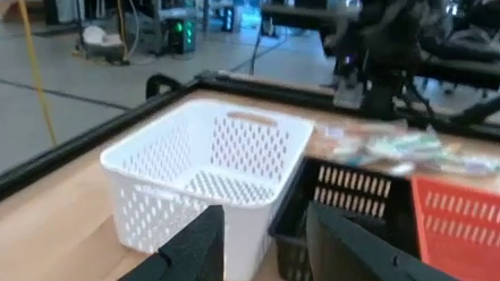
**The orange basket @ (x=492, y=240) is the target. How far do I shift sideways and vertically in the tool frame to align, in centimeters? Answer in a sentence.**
Move the gripper 24.5 centimeters to the right and 14.6 centimeters down.

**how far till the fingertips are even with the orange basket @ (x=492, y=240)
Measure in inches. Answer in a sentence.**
The fingertips would draw level with the orange basket @ (x=492, y=240) after a forward move of 8.2 inches.

